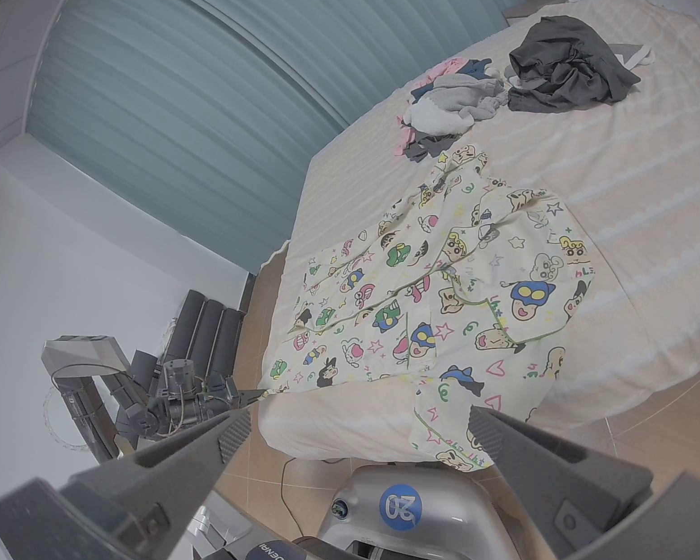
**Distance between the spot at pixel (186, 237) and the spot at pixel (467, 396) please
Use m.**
roughly 2.44 meters

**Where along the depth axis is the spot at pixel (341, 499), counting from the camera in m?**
roughly 0.40 meters

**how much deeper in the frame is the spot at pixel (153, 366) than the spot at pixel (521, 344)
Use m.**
roughly 1.06 meters

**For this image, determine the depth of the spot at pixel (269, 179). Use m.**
roughly 1.68 meters

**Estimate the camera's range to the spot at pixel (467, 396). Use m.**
roughly 0.23 meters

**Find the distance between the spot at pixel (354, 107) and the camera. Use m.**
roughly 1.31 meters

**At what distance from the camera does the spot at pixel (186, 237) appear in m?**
roughly 1.91 meters

